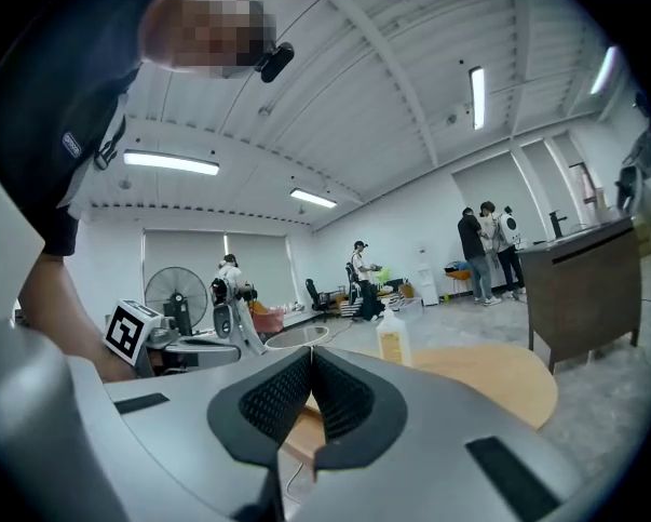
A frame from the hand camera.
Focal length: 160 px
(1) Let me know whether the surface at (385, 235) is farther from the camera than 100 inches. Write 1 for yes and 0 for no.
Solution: 1
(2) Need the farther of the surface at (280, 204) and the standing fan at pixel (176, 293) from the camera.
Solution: surface at (280, 204)
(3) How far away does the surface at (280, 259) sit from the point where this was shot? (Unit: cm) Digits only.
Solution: 427.6
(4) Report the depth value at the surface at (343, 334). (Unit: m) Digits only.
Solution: 2.581
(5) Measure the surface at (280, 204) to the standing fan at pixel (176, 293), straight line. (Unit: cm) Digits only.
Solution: 275.6
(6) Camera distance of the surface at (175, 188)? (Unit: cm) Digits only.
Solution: 195.9
